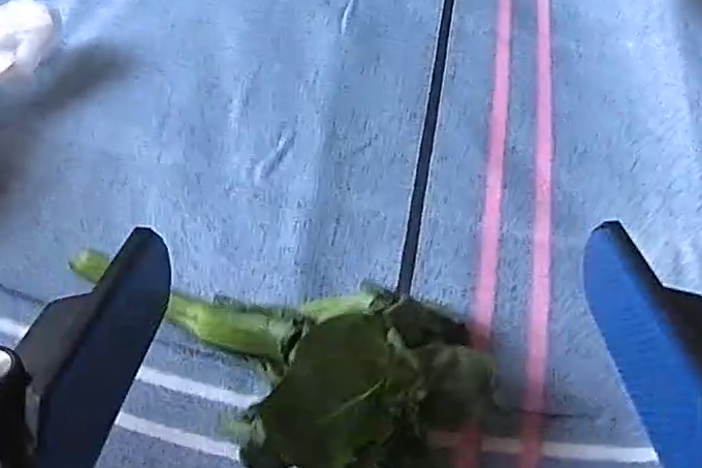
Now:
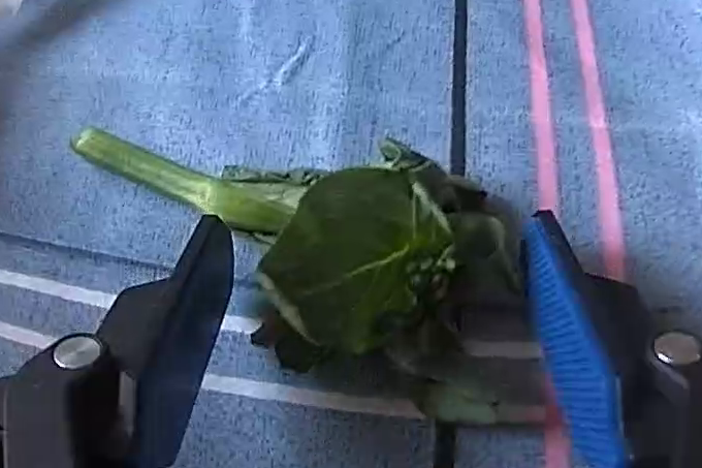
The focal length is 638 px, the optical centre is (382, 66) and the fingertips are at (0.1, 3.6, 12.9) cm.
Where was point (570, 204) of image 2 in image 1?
[503, 312]
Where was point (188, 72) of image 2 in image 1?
[179, 155]
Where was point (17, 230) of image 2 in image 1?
[21, 286]
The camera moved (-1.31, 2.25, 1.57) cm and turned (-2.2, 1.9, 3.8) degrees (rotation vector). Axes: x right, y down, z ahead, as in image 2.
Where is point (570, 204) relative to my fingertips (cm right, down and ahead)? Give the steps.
In image 1: (503, 312)
Lens distortion: significant, but it mostly cancels in the depth
Corrected for the turn = (503, 312) rotated by (2.2, -1.9, -3.8) degrees = (495, 275)
Parallax in x = 495 - 570 = -75 px
Pixels from centre = 495 - 382 = 113 px
Depth = (focal length × move right - pixels from centre × move ahead) / parallax = (638 × (-1.31) - 113 × 1.57) / (-75) = (-835.78 - 177.41) / (-75) = -1013.19 / (-75) = 13.5 cm
Right of the camera ≈ 4.2 cm
Down from the camera ≈ 3.0 cm
From the fingertips = (right, down, depth) - fingertips = (4.2, 3.0, 13.5) - (0.1, 3.6, 12.9) = (4.1, -0.6, 0.6) cm
Is that point where the fingertips would close? maybe
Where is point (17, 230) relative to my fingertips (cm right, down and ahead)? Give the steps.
In image 1: (21, 286)
Lens distortion: too large to triangulate
Estimated depth ≈ 13.6 cm
Right of the camera ≈ -9.1 cm
Down from the camera ≈ 4.1 cm
From the fingertips = (right, down, depth) - fingertips = (-9.1, 4.1, 13.6) - (0.1, 3.6, 12.9) = (-9.2, 0.5, 0.7) cm
Is that point where the fingertips would close? no
